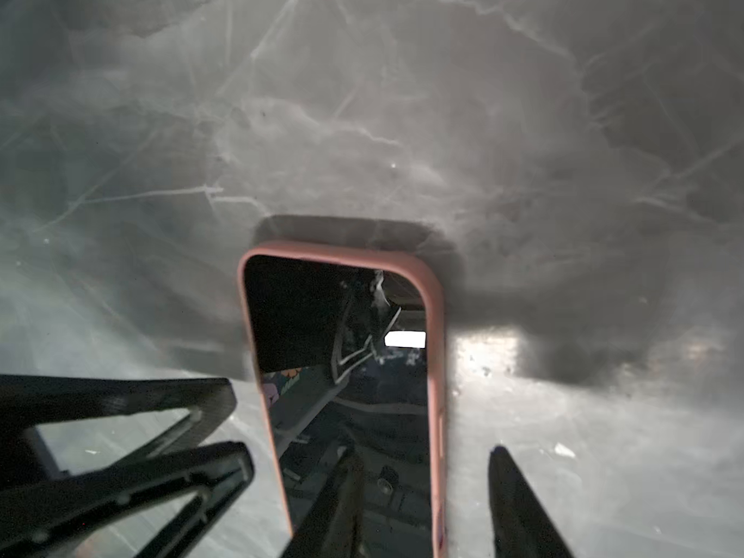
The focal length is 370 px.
1. Where does the phone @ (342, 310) sit relative to the end effector, in its frame, along all three axes? Answer in a sentence.
Travel 25 mm left, 18 mm up and 40 mm forward.
